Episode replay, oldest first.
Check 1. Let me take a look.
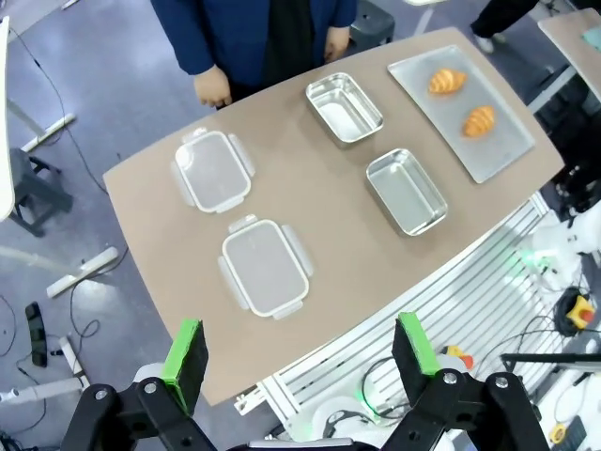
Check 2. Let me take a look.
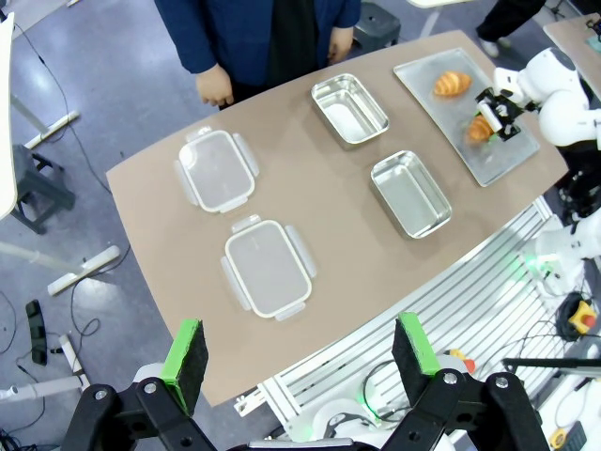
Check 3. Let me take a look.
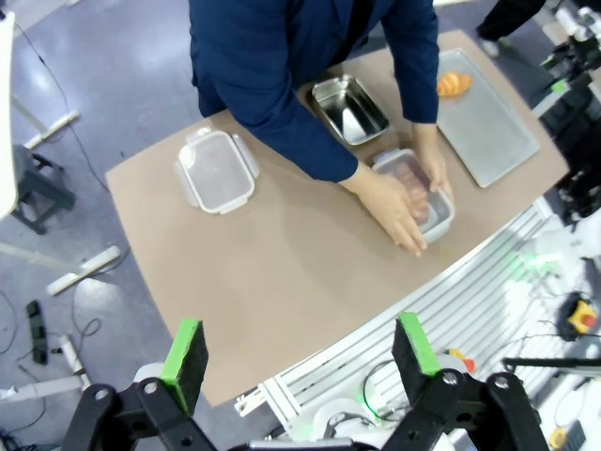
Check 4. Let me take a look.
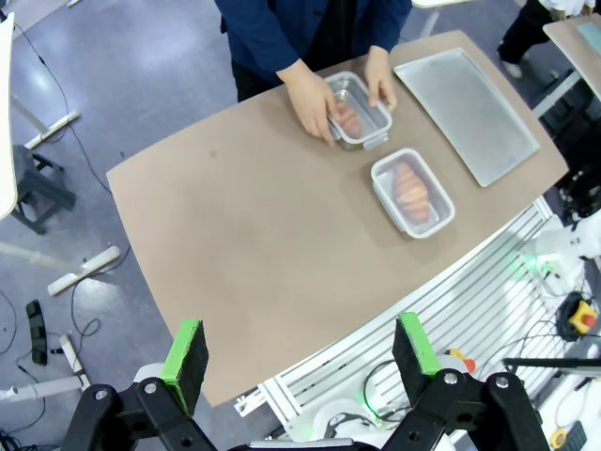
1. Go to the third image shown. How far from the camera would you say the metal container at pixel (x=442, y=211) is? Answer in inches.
28.4 inches.
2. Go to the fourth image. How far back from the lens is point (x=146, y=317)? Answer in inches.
60.0 inches.
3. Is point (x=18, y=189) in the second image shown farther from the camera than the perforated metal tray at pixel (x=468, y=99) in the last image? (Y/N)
Y.
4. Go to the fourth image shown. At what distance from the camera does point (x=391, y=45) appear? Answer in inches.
28.8 inches.
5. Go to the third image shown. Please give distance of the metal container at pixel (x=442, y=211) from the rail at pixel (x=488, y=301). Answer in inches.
13.7 inches.
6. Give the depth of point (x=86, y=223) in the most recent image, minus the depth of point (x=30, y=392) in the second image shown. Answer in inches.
26.8 inches.
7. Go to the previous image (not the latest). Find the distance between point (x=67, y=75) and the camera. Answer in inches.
72.2 inches.
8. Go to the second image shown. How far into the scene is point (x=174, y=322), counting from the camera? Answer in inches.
26.1 inches.
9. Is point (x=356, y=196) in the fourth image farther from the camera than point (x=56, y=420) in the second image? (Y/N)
N.
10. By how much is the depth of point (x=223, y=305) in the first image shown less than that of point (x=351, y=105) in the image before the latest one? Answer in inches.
5.5 inches.
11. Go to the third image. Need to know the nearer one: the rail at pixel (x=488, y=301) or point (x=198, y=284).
Point (x=198, y=284).
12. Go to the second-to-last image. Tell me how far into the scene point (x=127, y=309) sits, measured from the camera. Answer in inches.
60.1 inches.
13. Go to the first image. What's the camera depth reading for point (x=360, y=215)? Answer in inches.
29.4 inches.
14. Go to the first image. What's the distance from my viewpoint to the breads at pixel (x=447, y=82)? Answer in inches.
32.4 inches.
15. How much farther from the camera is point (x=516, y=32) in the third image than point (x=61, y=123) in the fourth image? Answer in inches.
21.7 inches.
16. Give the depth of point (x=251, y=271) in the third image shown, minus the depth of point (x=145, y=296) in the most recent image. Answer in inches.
-33.4 inches.
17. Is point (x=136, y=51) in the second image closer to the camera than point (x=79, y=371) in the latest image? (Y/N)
N.
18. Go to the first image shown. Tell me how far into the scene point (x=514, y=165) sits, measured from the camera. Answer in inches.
32.2 inches.
